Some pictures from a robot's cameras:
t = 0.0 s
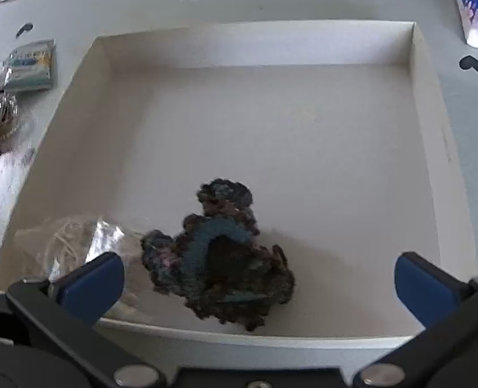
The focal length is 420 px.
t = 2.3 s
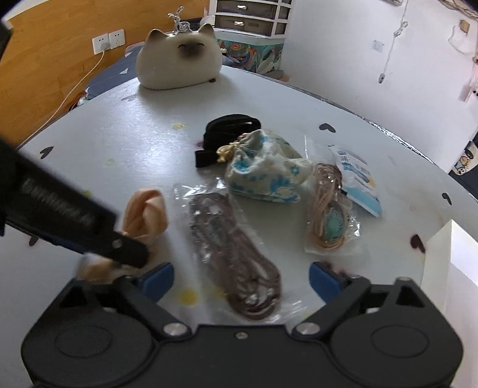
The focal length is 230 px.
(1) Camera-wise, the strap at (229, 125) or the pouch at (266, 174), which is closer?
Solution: I'd say the pouch.
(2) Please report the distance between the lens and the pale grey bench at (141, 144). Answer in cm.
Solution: I'd say 27.0 cm.
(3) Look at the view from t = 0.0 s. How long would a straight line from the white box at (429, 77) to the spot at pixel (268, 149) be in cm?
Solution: My estimate is 14.4 cm.
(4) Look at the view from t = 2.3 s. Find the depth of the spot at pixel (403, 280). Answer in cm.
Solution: Looks like 7.1 cm.
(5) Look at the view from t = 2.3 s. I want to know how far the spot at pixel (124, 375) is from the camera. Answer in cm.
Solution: Close to 3.3 cm.
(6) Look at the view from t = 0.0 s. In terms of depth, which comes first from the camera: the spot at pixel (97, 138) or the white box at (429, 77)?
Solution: The nearer one is the white box at (429, 77).
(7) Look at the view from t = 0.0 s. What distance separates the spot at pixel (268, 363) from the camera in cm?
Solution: That's 25.3 cm.
